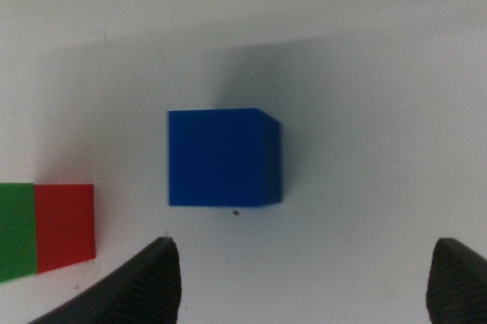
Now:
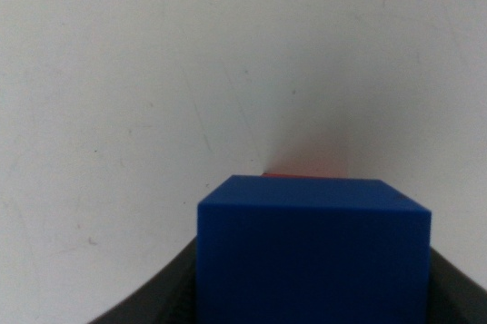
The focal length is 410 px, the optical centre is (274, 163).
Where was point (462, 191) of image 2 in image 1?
hidden
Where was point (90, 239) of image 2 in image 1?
out of view
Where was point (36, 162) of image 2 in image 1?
out of view
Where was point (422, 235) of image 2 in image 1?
on the gripper
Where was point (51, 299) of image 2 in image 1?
out of view
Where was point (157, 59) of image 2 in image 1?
out of view
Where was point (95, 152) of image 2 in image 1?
out of view
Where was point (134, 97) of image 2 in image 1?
out of view
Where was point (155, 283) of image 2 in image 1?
on the gripper
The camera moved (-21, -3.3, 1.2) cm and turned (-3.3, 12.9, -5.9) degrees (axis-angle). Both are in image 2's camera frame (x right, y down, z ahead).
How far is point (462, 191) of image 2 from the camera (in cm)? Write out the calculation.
Same point in image 1: hidden, so can't triangulate
Estimated depth ≈ 23.0 cm
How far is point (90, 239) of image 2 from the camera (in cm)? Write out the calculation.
Same point in image 1: out of view, so can't triangulate
Estimated depth ≈ 22.3 cm
